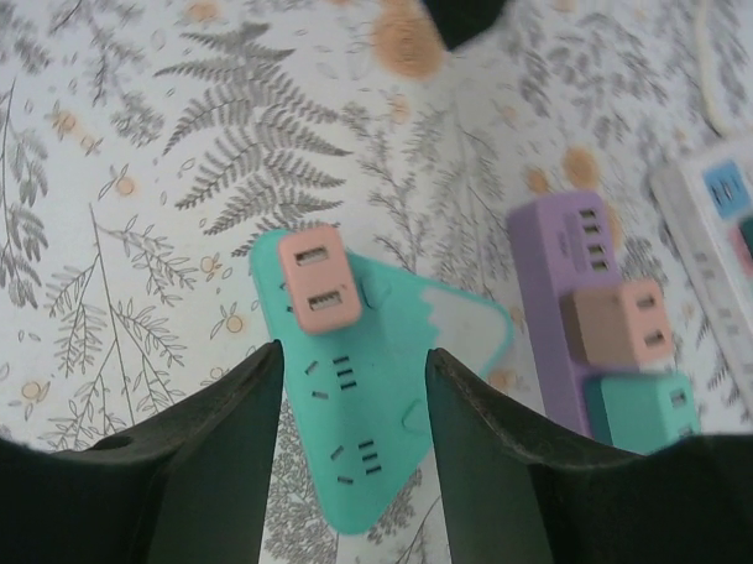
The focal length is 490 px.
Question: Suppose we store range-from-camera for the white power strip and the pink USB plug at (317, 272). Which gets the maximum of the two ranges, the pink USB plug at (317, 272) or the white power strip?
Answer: the white power strip

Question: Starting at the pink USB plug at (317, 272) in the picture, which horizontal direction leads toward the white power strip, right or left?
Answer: right

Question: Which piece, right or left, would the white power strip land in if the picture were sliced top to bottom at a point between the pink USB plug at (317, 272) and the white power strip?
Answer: right

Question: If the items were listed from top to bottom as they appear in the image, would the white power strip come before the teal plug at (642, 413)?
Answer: yes

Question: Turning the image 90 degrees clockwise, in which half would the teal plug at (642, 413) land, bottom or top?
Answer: bottom

